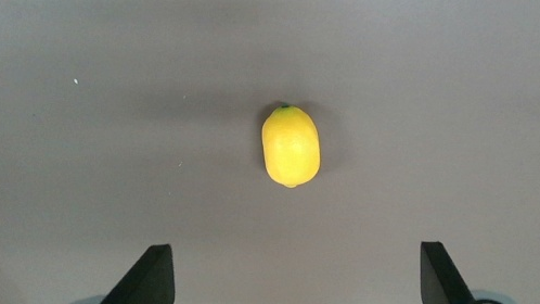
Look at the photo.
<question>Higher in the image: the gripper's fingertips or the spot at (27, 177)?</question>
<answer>The spot at (27, 177) is higher in the image.</answer>
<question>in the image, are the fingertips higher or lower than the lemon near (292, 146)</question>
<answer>The fingertips are lower in the image.</answer>
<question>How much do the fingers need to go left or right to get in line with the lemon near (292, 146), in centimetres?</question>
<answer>2.0 centimetres to the left or so.</answer>
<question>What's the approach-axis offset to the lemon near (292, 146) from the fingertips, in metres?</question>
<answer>Looks like 0.266 metres.</answer>
